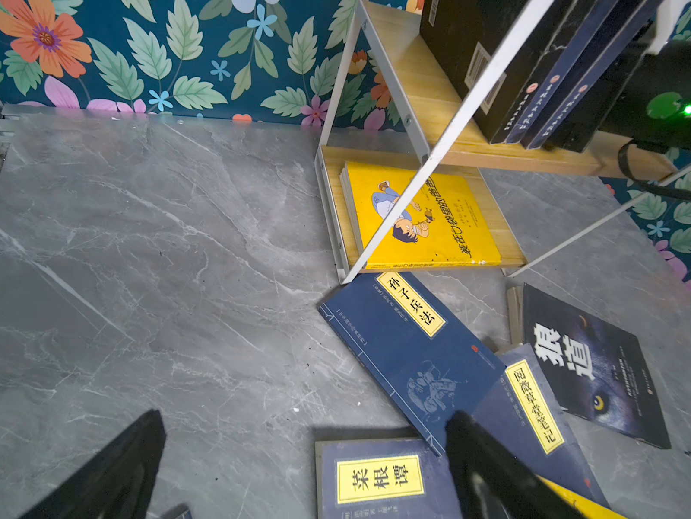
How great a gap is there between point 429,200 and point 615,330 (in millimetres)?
354

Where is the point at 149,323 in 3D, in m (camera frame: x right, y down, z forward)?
(-0.204, 0.062, 0.277)

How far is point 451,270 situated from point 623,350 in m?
0.28

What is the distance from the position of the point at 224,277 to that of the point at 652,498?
0.58 meters

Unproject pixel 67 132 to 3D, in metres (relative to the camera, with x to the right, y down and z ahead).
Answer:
(-0.373, -0.160, 0.345)

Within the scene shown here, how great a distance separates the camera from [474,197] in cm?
49.7

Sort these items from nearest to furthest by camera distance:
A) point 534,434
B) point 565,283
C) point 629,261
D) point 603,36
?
1. point 603,36
2. point 534,434
3. point 565,283
4. point 629,261

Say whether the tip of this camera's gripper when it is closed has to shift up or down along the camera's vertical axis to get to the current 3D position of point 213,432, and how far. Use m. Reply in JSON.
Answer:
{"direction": "down", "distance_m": 0.100}

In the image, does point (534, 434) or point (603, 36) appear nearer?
point (603, 36)

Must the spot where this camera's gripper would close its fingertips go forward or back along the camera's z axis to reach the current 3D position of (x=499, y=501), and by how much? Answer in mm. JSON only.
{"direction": "back", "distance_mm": 19}

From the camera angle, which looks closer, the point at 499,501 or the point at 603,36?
the point at 499,501

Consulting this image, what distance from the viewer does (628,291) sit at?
0.60 meters

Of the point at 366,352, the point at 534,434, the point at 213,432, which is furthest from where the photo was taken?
the point at 534,434

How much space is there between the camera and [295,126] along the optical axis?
50.3 cm

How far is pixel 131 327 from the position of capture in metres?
0.27

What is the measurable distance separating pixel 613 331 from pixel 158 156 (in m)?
0.72

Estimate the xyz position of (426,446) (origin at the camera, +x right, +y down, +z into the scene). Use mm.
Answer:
(82, 183, 314)

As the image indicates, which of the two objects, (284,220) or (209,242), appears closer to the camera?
(209,242)

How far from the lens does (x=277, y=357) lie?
0.31 metres

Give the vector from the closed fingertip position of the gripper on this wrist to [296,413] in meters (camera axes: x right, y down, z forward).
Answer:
(-0.040, 0.097, 0.198)

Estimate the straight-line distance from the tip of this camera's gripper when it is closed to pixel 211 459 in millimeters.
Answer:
221

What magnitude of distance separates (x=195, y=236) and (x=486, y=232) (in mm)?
406

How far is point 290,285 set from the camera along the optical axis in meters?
0.36

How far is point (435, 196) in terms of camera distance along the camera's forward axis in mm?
449

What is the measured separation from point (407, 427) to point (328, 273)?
0.622ft

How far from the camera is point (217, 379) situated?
0.911 feet

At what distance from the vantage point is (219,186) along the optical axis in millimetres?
387
